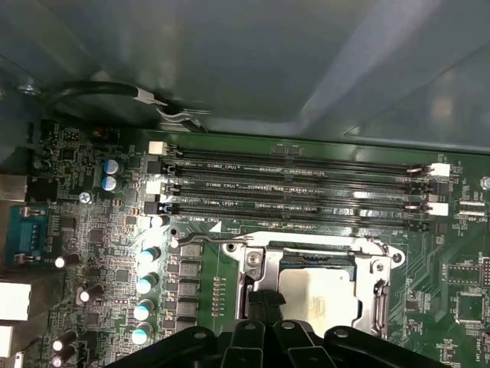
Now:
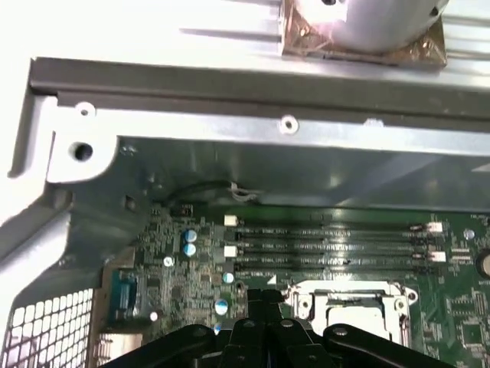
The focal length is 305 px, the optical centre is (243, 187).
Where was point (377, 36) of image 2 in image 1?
out of view
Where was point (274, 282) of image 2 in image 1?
[218, 230]
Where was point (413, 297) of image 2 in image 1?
[398, 259]
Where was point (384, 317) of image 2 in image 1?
[355, 280]
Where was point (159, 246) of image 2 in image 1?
[76, 178]
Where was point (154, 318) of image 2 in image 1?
[60, 264]
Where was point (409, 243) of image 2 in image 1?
[402, 190]
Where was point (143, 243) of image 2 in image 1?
[55, 173]
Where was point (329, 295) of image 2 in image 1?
[286, 250]
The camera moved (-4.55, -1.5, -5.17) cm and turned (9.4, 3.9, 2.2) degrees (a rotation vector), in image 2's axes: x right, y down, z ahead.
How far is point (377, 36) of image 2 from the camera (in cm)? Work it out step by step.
In image 1: out of view, so can't triangulate
Depth by eye ≈ 26.1 cm
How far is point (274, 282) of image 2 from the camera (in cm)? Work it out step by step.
In image 1: (218, 230)
Lens distortion: small
With the camera's turn undone = (218, 230) rotated by (-9.4, -3.9, -2.2) degrees = (198, 285)
Parallax in x = 198 − 274 = -76 px
Pixels from centre = 198 − 243 = -45 px
Depth = (focal length × move right − pixels from centre × move ahead) ÷ parallax = (305 × (-4.55) − (-45) × (-5.17)) ÷ (-76) = (-1387.75 − 232.65) ÷ (-76) = -1620.4 ÷ (-76) = 21.3 cm
